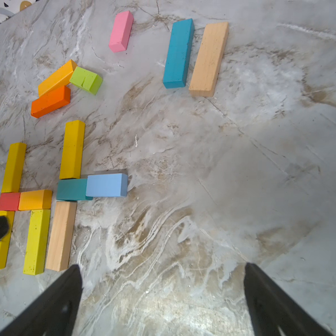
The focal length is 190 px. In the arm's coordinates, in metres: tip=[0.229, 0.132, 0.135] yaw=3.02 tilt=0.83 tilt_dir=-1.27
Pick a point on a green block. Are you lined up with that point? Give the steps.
Green block: at (86, 79)
Going straight down, the gripper lands at: (212, 247)
Error right in the image ≈ -0.191 m
Error up in the image ≈ 0.241 m
Image right, in the arm's axes = (cos(yaw), sin(yaw)) = (cos(3.02), sin(3.02)) = (-0.993, 0.121)
Image up, in the arm's axes = (-sin(yaw), cos(yaw)) = (-0.121, -0.993)
Move = error right × image right + error up × image up = -0.191 × (-0.993, 0.121) + 0.241 × (-0.121, -0.993) = (0.161, -0.262) m
Goal = tip + move = (0.229, 0.132) + (0.161, -0.262) = (0.390, -0.130) m
Distance to move = √(0.161² + (-0.262)²) = 0.308 m
Lined up (within 0.02 m)? 0.308 ≥ 0.02, so no
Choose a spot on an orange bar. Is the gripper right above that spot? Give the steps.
Orange bar: at (50, 101)
Going straight down, the gripper lands at: (212, 247)
Error right in the image ≈ -0.277 m
Error up in the image ≈ 0.224 m
Image right, in the arm's axes = (cos(yaw), sin(yaw)) = (cos(3.02), sin(3.02)) = (-0.993, 0.121)
Image up, in the arm's axes = (-sin(yaw), cos(yaw)) = (-0.121, -0.993)
Move = error right × image right + error up × image up = -0.277 × (-0.993, 0.121) + 0.224 × (-0.121, -0.993) = (0.248, -0.256) m
Goal = tip + move = (0.229, 0.132) + (0.248, -0.256) = (0.477, -0.124) m
Distance to move = √(0.248² + (-0.256)²) = 0.356 m
Lined up (within 0.02 m)? 0.356 ≥ 0.02, so no
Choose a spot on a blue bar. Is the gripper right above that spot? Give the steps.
Blue bar: at (178, 53)
Going straight down, the gripper lands at: (212, 247)
Error right in the image ≈ -0.028 m
Error up in the image ≈ 0.233 m
Image right, in the arm's axes = (cos(yaw), sin(yaw)) = (cos(3.02), sin(3.02)) = (-0.993, 0.121)
Image up, in the arm's axes = (-sin(yaw), cos(yaw)) = (-0.121, -0.993)
Move = error right × image right + error up × image up = -0.028 × (-0.993, 0.121) + 0.233 × (-0.121, -0.993) = (0.000, -0.235) m
Goal = tip + move = (0.229, 0.132) + (0.000, -0.235) = (0.229, -0.103) m
Distance to move = √(0.000² + (-0.235)²) = 0.235 m
Lined up (within 0.02 m)? 0.235 ≥ 0.02, so no
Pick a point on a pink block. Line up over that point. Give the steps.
Pink block: at (121, 31)
Going straight down, the gripper lands at: (212, 247)
Error right in the image ≈ -0.124 m
Error up in the image ≈ 0.307 m
Image right, in the arm's axes = (cos(yaw), sin(yaw)) = (cos(3.02), sin(3.02)) = (-0.993, 0.121)
Image up, in the arm's axes = (-sin(yaw), cos(yaw)) = (-0.121, -0.993)
Move = error right × image right + error up × image up = -0.124 × (-0.993, 0.121) + 0.307 × (-0.121, -0.993) = (0.086, -0.320) m
Goal = tip + move = (0.229, 0.132) + (0.086, -0.320) = (0.315, -0.188) m
Distance to move = √(0.086² + (-0.320)²) = 0.331 m
Lined up already (within 0.02 m)? 0.331 ≥ 0.02, so no
